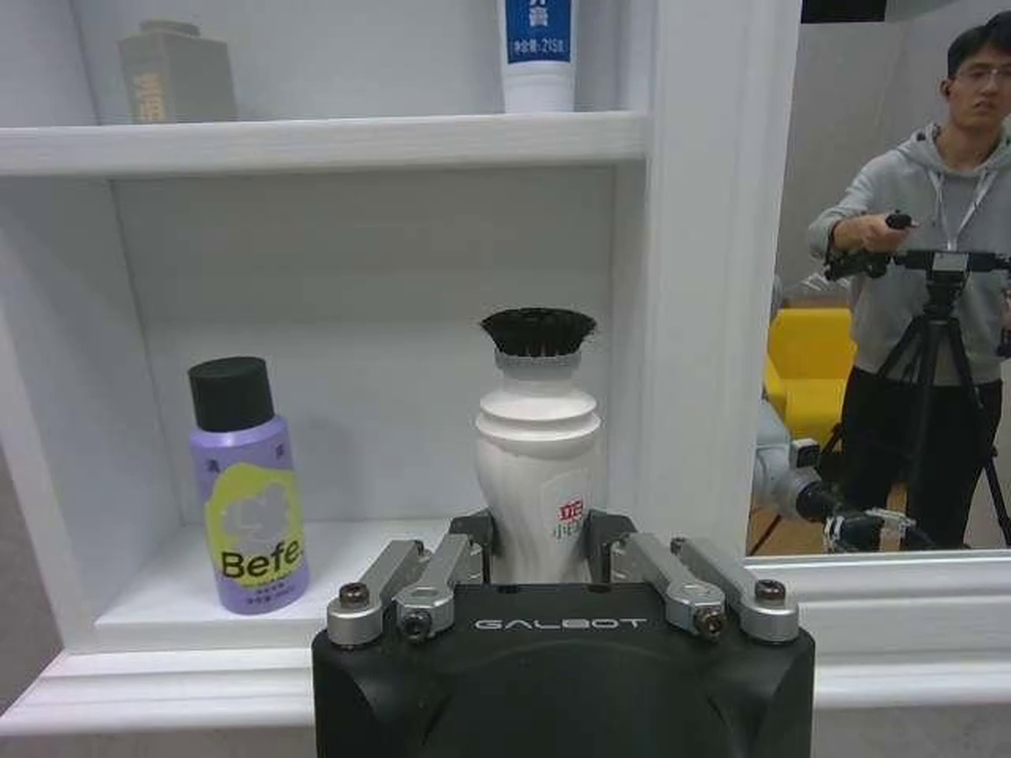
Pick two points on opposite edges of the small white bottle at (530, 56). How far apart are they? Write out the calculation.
True span ≈ 3.2 cm
Edges: (501, 56), (575, 56)
Apparent span = 575 - 501 = 74 px
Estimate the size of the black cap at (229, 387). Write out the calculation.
True span ≈ 3.5 cm
Edges: (225, 359), (237, 431)
Apparent span = sqrt((237 - 225)^2 + (431 - 359)^2) = 73 px
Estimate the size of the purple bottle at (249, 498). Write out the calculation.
True span ≈ 12.3 cm
Edges: (225, 359), (269, 610)
Apparent span = sqrt((269 - 225)^2 + (610 - 359)^2) = 255 px
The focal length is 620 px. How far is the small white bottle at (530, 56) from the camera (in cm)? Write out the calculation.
Distance = focal length * true span / apparent span = 620 * 3.2 / 74 = 26.8 cm
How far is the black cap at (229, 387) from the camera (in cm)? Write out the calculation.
Distance = focal length * true span / apparent span = 620 * 3.5 / 73 = 29.7 cm
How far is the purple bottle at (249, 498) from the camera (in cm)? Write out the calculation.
Distance = focal length * true span / apparent span = 620 * 12.3 / 255 = 29.9 cm
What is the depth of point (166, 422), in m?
0.362
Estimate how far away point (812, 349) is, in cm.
211.0
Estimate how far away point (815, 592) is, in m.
0.269
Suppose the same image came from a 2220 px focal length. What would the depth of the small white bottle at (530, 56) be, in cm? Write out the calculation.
Distance = focal length * true span / apparent span = 2220 * 3.2 / 74 = 96.0 cm
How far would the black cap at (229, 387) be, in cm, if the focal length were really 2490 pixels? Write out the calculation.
Distance = focal length * true span / apparent span = 2490 * 3.5 / 73 = 119.4 cm
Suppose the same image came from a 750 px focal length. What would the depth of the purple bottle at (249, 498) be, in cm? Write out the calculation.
Distance = focal length * true span / apparent span = 750 * 12.3 / 255 = 36.2 cm
